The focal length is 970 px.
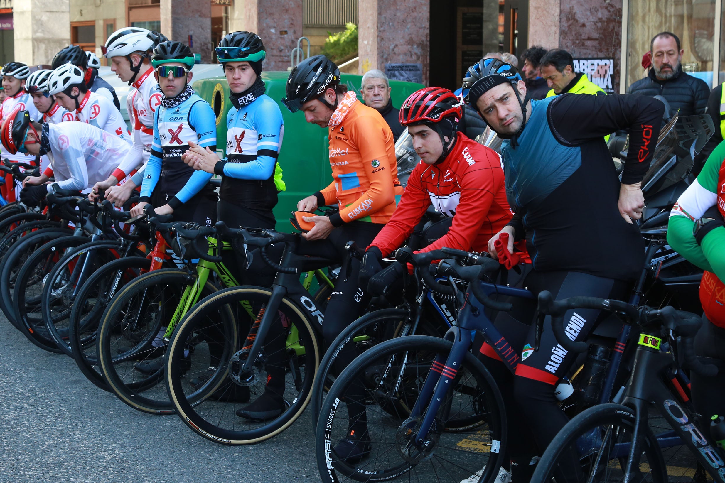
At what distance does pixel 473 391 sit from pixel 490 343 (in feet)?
0.73

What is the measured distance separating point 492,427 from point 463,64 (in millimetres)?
18237

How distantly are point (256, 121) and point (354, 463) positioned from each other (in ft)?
7.40

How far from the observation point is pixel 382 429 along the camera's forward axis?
4255 mm

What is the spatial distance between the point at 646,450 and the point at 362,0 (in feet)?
38.1

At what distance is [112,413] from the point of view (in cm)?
558

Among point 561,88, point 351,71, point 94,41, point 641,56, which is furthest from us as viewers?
point 94,41

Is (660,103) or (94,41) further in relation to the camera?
(94,41)

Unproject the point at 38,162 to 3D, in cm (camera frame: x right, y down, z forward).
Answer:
(-301, -73, 894)

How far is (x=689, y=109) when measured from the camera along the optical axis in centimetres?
801

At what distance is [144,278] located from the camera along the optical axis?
5.28 metres

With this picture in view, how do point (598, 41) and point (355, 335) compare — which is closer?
point (355, 335)

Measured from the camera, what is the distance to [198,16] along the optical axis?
19.2 meters

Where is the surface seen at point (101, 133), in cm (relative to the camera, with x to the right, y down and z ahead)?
(-198, -82, 732)

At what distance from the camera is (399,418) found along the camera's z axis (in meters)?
4.16

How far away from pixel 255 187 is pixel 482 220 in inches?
67.4

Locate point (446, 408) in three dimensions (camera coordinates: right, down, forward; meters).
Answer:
(0.34, 0.68, 3.98)

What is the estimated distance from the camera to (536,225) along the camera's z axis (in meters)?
4.00

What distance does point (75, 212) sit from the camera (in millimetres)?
6870

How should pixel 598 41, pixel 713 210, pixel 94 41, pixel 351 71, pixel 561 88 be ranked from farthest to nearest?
1. pixel 94 41
2. pixel 351 71
3. pixel 598 41
4. pixel 561 88
5. pixel 713 210

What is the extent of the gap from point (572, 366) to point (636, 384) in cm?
74

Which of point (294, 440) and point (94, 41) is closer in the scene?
point (294, 440)

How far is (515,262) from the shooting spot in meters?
4.51
